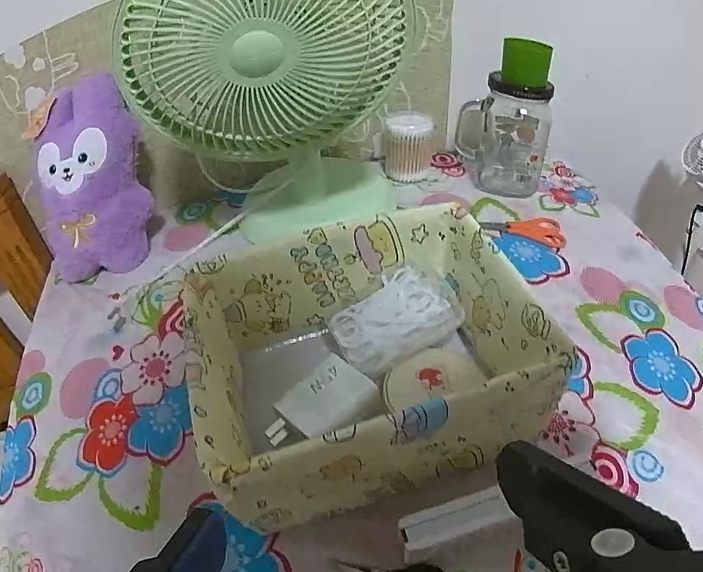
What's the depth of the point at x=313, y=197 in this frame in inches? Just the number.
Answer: 18.3
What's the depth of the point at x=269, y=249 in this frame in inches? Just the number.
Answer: 11.3
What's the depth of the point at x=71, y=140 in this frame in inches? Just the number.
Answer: 15.1
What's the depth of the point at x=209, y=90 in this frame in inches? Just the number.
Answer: 11.1
